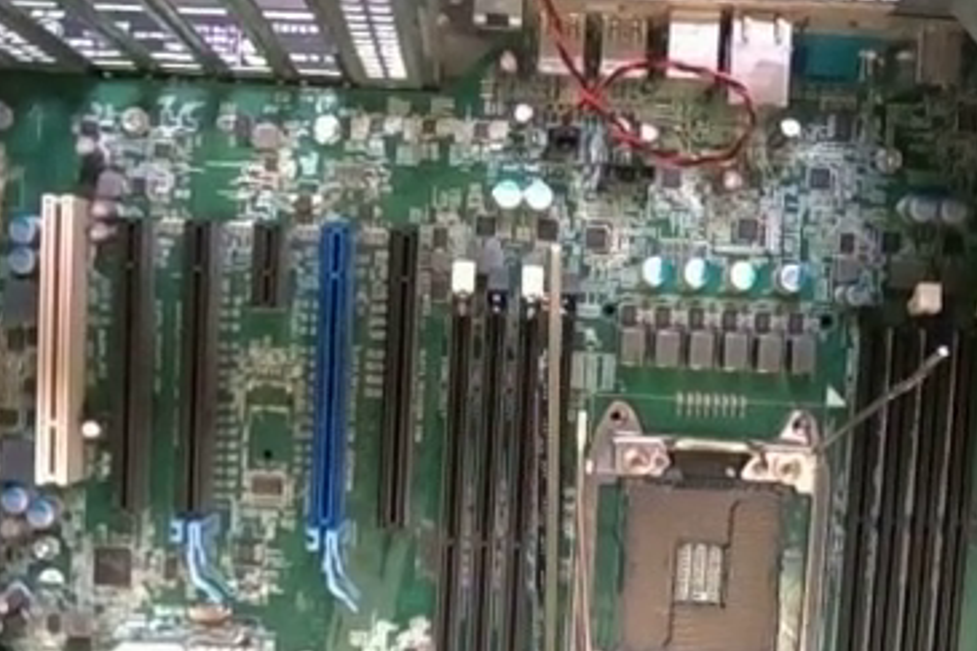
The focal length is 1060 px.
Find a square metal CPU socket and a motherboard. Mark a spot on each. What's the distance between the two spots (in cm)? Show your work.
Square metal CPU socket: pixel (699, 598), depth ≈ 32.5 cm
Motherboard: pixel (378, 405), depth ≈ 32.1 cm
Offset in the image plane ≈ 11.5 cm
Depth offset = 32.5 - 32.1 = 0.4 cm
Distance = √(offset in the image plane² + depth offset²) = √(11.5² + 0.4²) = 11.5 cm
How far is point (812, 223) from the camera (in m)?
0.317
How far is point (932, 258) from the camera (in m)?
0.318
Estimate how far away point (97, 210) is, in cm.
30.7
